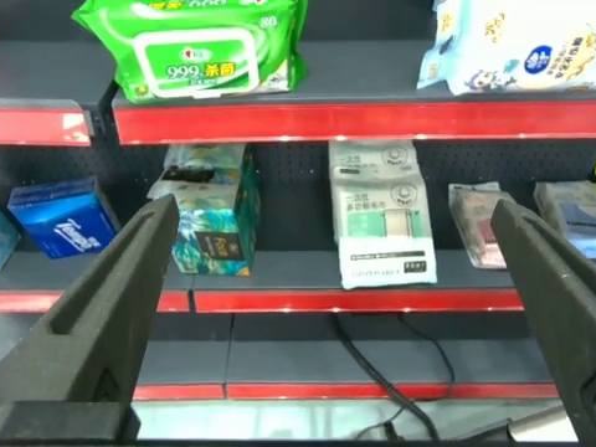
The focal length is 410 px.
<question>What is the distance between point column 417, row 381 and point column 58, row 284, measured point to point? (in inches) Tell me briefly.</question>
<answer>Point column 417, row 381 and point column 58, row 284 sit about 32.7 inches from each other.</answer>
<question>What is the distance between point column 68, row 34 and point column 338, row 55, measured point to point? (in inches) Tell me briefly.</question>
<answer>Point column 68, row 34 and point column 338, row 55 sit about 14.6 inches from each other.</answer>
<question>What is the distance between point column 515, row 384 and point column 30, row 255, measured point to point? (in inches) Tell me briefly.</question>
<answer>Point column 515, row 384 and point column 30, row 255 sit about 45.5 inches from each other.</answer>
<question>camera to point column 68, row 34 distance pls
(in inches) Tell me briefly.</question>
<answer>The camera sees point column 68, row 34 at a depth of 22.4 inches.</answer>
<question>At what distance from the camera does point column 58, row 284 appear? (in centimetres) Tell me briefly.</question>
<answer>From the viewpoint of this photo, point column 58, row 284 is 79.9 centimetres away.</answer>
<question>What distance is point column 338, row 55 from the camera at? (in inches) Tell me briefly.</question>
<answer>Seen from the camera, point column 338, row 55 lies at a depth of 20.0 inches.</answer>
